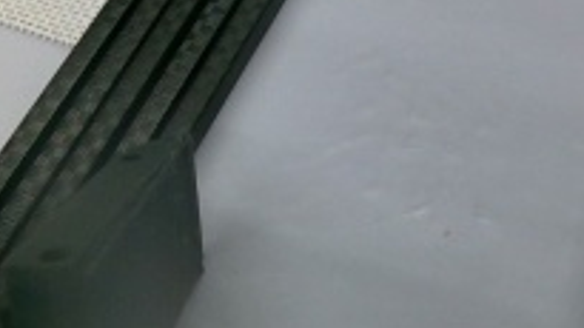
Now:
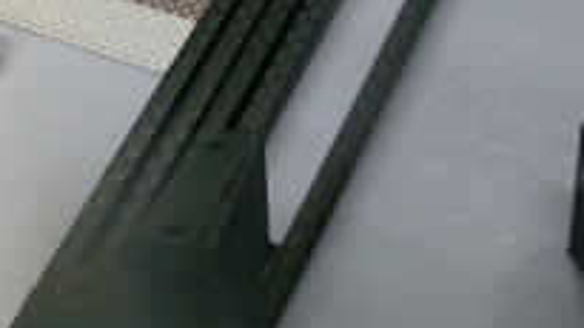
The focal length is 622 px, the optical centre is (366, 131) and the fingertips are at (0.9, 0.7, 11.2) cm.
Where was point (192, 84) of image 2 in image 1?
[103, 55]
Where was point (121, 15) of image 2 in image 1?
out of view
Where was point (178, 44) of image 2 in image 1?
[91, 16]
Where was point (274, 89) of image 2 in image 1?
[189, 61]
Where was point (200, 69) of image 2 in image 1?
[113, 41]
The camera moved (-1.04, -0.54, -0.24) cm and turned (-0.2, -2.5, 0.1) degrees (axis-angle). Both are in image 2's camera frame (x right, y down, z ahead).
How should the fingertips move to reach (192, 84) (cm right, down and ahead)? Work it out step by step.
Same point in image 1: (103, 55)
Lens distortion: small
With the camera's turn undone = (103, 55) rotated by (0.2, 2.5, -0.1) degrees = (134, 55)
Disparity in x = 134 − 192 = -58 px
Pixels from centre = 134 − 366 = -232 px
Depth = (focal length × move right − pixels from centre × move ahead) / disparity = (622 × (-1.04) − (-232) × (-0.24)) / (-58) = (-646.88 − 55.68) / (-58) = -702.56 / (-58) = 12.1 cm
Right of the camera = (x − centre x) × depth / focal length = (192 − 366) × 12.1 / 622 = -3.4 cm
Down from the camera = (y − centre y) × depth / focal length = (84 − 131) × 12.1 / 622 = -0.9 cm
Offset = (right, down, depth) − fingertips = (-3.4, -0.9, 12.1) − (0.9, 0.7, 11.2) = (-4.3, -1.6, 0.9) cm
Between the fingers? maybe
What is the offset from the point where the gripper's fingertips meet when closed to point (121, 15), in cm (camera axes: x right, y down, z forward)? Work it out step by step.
Same point in image 1: out of view, so can't triangulate
Depth ≈ 13.6 cm
Right of the camera = (x − centre x) × depth / focal length = (121 − 366) × 13.6 / 622 = -5.4 cm
Down from the camera = (y − centre y) × depth / focal length = (15 − 131) × 13.6 / 622 = -2.5 cm
Offset = (right, down, depth) − fingertips = (-5.4, -2.5, 13.6) − (0.9, 0.7, 11.2) = (-6.3, -3.2, 2.4) cm
Between the fingers? no
